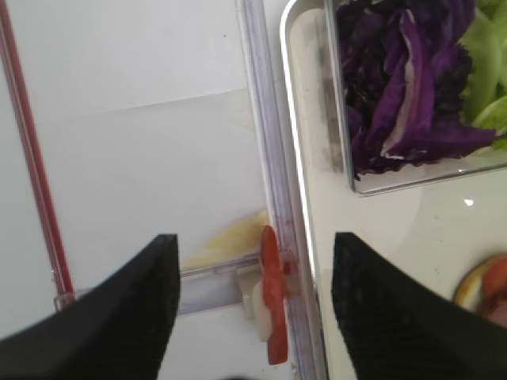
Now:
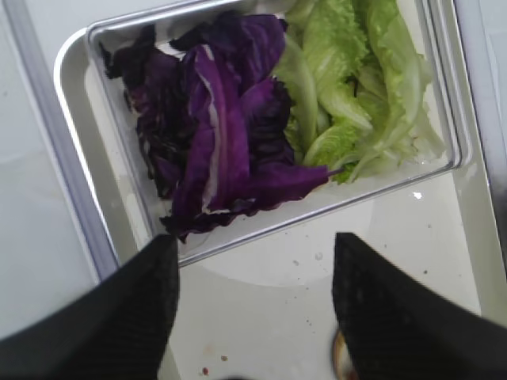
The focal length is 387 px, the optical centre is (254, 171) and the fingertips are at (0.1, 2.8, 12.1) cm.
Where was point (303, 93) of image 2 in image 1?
[488, 61]
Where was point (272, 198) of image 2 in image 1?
[440, 152]
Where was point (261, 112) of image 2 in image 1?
[447, 74]
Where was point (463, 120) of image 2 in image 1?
out of view
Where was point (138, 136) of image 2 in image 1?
[343, 82]
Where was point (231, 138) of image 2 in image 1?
[422, 93]
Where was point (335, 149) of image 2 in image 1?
[504, 116]
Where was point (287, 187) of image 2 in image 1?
[455, 144]
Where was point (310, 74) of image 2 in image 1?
[499, 45]
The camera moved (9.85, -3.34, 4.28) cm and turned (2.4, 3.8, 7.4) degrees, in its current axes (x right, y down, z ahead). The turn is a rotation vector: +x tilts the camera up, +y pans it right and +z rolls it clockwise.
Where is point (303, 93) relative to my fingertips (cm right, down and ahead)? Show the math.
In image 1: (488, 61)
Lens distortion: small
Corrected for the turn = (488, 61) rotated by (-2.4, -3.8, -7.4) degrees = (438, 56)
Parallax in x = 438 − 303 = 135 px
Pixels from centre = 438 − 254 = 184 px
Depth = (focal length × move right − pixels from centre × move ahead) ÷ parallax = (387 × 9.85 − 184 × 4.28) ÷ 135 = (3811.95 − 787.52) ÷ 135 = 3024.43 ÷ 135 = 22.4 cm
Right of the camera = (x − centre x) × depth ÷ focal length = (303 − 254) × 22.4 ÷ 387 = 2.8 cm
Down from the camera = (y − centre y) × depth ÷ focal length = (93 − 171) × 22.4 ÷ 387 = -4.5 cm
From the fingertips = (right, down, depth) − fingertips = (2.8, -4.5, 22.4) − (0.1, 2.8, 12.1) = (2.7, -7.3, 10.3) cm
Between the fingers? no
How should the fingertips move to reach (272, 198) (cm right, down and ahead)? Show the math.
In image 1: (440, 152)
Lens distortion: small
Corrected for the turn = (440, 152) rotated by (-2.4, -3.8, -7.4) degrees = (406, 147)
Parallax in x = 406 − 272 = 134 px
Pixels from centre = 406 − 254 = 152 px
Depth = (focal length × move right − pixels from centre × move ahead) ÷ parallax = (387 × 9.85 − 152 × 4.28) ÷ 134 = (3811.95 − 650.56) ÷ 134 = 3161.39 ÷ 134 = 23.6 cm
Right of the camera = (x − centre x) × depth ÷ focal length = (272 − 254) × 23.6 ÷ 387 = 1.1 cm
Down from the camera = (y − centre y) × depth ÷ focal length = (198 − 171) × 23.6 ÷ 387 = 1.6 cm
From the fingertips = (right, down, depth) − fingertips = (1.1, 1.6, 23.6) − (0.1, 2.8, 12.1) = (1.0, -1.2, 11.5) cm
Between the fingers? no
